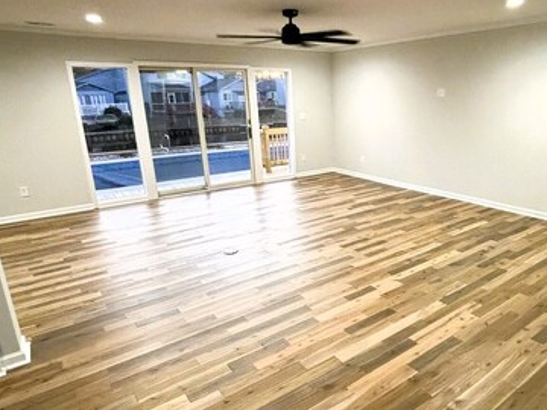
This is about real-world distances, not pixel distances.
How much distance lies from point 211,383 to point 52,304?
1872mm

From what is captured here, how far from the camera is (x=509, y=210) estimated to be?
191 inches

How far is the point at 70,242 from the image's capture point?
502 cm

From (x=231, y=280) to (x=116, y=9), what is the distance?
9.93ft

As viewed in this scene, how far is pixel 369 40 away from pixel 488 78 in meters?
2.14

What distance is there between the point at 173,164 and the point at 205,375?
853 cm

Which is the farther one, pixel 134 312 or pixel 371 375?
pixel 134 312

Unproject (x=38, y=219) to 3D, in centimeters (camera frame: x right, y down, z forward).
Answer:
(-321, 22, 605)

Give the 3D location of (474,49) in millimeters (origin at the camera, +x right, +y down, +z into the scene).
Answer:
(2904, -2227, 4935)

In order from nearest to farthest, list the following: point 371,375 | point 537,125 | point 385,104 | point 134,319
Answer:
point 371,375
point 134,319
point 537,125
point 385,104

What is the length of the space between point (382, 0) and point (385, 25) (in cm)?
139

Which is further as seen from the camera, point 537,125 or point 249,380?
point 537,125

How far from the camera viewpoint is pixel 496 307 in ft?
8.76

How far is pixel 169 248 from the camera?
457 cm

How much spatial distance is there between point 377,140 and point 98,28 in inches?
181

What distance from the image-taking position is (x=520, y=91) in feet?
14.6

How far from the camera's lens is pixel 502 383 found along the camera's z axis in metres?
1.97

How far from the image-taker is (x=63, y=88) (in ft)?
19.5

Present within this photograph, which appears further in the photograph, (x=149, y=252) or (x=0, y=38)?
(x=0, y=38)

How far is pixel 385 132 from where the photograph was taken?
6.71m

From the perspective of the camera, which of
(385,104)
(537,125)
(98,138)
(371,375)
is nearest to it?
(371,375)

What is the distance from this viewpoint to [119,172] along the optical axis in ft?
34.2

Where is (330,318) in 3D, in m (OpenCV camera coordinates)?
(0.47, 0.88, 2.83)
